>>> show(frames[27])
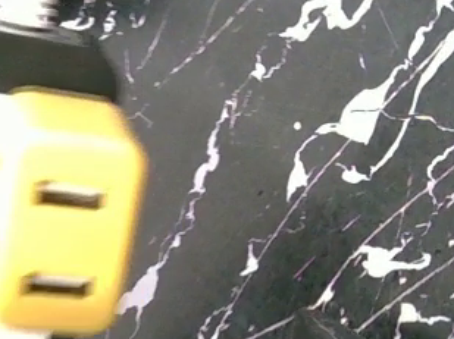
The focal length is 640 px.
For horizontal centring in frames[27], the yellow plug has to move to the right.
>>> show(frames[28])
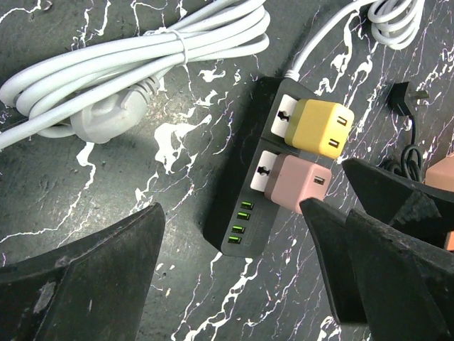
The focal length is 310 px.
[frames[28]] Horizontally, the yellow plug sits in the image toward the right.
